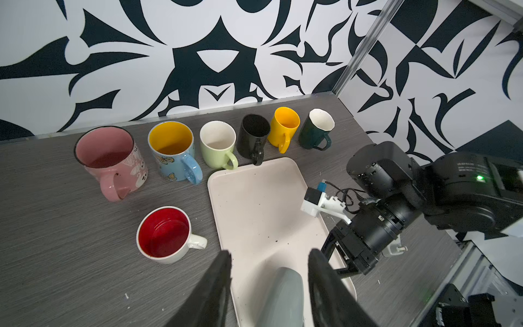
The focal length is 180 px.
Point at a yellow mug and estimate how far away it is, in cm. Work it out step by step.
Location: (286, 116)
Endpoints: (273, 145), (291, 109)
Span in the image = √((291 - 273)² + (145 - 109)²) = 40 px
Real span ≈ 11.8 cm
Distance = focal length × real span / span in the image = 180 × 11.8 / 40 = 53.1 cm
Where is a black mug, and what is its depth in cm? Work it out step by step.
Location: (249, 142)
Endpoints: (247, 158), (258, 115)
Span in the image = √((258 - 247)² + (158 - 115)²) = 44 px
Real span ≈ 12.0 cm
Distance = focal length × real span / span in the image = 180 × 12.0 / 44 = 49.1 cm
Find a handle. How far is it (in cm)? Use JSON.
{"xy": [191, 167], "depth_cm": 37.8}
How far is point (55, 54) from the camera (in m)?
0.352
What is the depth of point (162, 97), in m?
0.518
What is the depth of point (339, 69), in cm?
80.8
